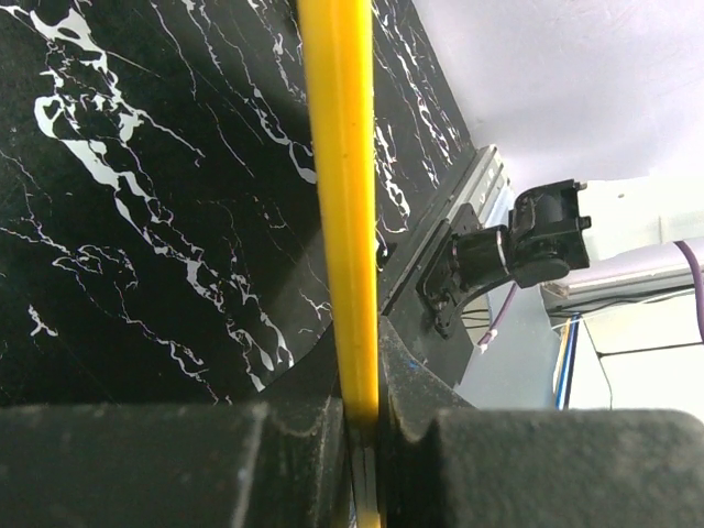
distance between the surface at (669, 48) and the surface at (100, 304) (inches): 27
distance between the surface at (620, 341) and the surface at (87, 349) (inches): 147
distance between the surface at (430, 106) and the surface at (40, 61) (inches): 18
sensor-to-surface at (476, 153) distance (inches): 28
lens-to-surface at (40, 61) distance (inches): 9
